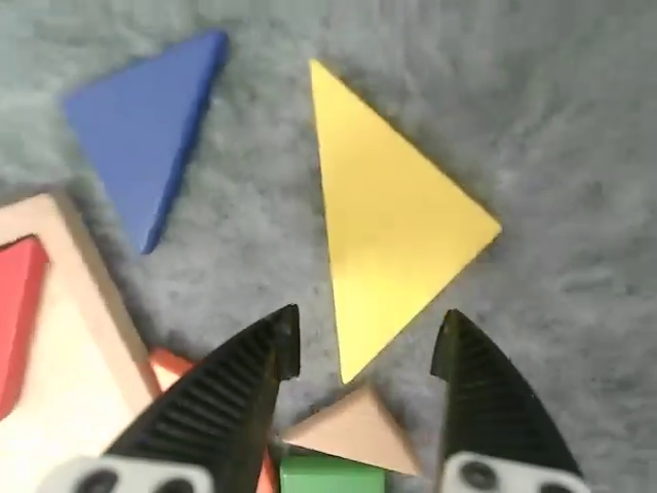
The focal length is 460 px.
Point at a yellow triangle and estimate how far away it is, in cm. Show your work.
Location: (390, 227)
Edge pixels: (326, 222), (482, 206)
Size in pixels = sqrt((482 - 326)**2 + (222 - 206)**2) = 157 px
True size ~ 4.4 cm
Depth = focal length * true size / size in pixels = 460 * 4.4 / 157 = 12.9 cm
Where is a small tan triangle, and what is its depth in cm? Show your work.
Location: (354, 425)
Edge pixels: (348, 460), (368, 385)
Size in pixels = sqrt((368 - 348)**2 + (460 - 385)**2) = 78 px
True size ~ 2.7 cm
Depth = focal length * true size / size in pixels = 460 * 2.7 / 78 = 15.9 cm
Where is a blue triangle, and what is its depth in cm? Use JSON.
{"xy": [145, 117], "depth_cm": 12.9}
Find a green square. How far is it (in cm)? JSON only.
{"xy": [329, 478], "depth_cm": 15.9}
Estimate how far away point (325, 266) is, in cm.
14.4
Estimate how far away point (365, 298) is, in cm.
14.1
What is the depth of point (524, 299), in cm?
14.3
